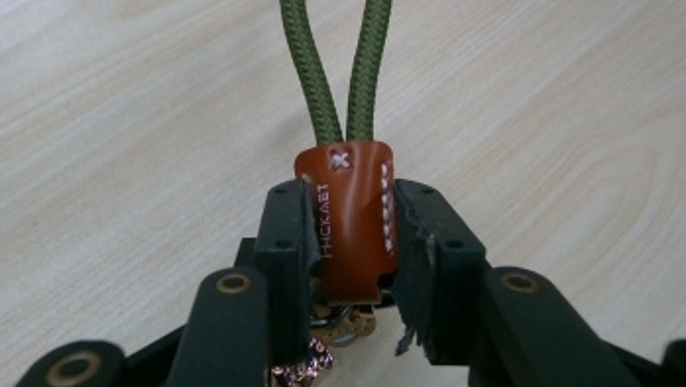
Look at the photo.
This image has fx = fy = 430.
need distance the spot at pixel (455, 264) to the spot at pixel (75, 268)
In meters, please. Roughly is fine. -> Just about 0.12 meters.
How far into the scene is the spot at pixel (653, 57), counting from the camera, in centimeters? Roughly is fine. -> Somewhere near 20 centimeters.
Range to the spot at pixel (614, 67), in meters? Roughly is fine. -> Roughly 0.20 meters from the viewpoint.
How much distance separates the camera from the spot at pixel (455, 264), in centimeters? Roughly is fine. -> Roughly 7 centimeters.
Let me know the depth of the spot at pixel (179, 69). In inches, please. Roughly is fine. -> The depth is 6 inches.
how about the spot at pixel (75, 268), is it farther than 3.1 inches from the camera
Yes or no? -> Yes
